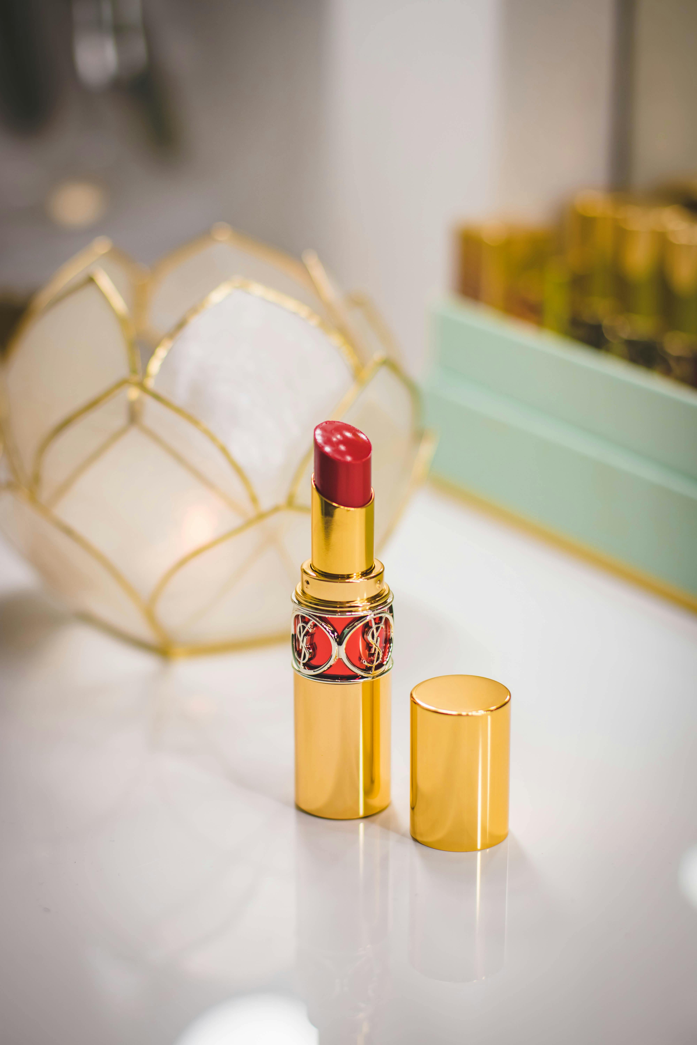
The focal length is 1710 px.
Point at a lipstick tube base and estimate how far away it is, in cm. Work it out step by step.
Pixel: (342, 746)
Opposite edges: (342, 819), (343, 683)
Size in the image = √((343 − 342)² + (819 − 683)²) = 136 px
Real size ≈ 2.7 cm
Distance from the camera = focal length × real size / size in the image = 1710 × 2.7 / 136 = 33.9 cm
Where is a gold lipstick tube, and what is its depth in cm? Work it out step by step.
Pixel: (342, 669)
Opposite edges: (342, 506), (342, 819)
Size in the image = 819 − 506 = 313 px
Real size ≈ 6.1 cm
Distance from the camera = focal length × real size / size in the image = 1710 × 6.1 / 313 = 33.3 cm
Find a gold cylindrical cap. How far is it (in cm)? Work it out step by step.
Pixel: (460, 763)
Opposite edges: (458, 851), (462, 675)
Size in the image = √((462 − 458)² + (851 − 675)²) = 176 px
Real size ≈ 3.4 cm
Distance from the camera = focal length × real size / size in the image = 1710 × 3.4 / 176 = 33.0 cm
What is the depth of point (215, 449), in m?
0.371
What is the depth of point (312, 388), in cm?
38.2
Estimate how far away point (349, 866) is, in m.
0.332
